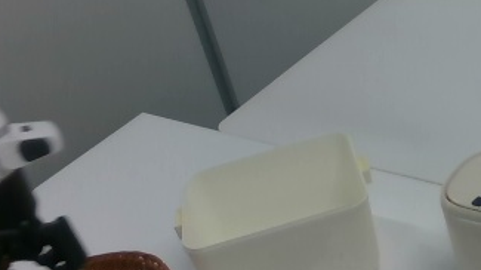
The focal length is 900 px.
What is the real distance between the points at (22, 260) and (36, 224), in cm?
5.1
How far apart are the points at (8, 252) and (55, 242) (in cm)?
7.8
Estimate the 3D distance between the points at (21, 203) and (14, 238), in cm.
4.8
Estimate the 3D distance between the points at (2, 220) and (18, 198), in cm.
2.9
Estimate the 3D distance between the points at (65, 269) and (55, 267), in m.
0.01
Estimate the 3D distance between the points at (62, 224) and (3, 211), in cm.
6.3
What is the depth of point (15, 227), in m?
1.00
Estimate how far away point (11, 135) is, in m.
0.97
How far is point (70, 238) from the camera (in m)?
1.00
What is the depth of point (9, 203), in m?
0.98
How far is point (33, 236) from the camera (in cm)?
99.7
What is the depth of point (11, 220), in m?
0.98
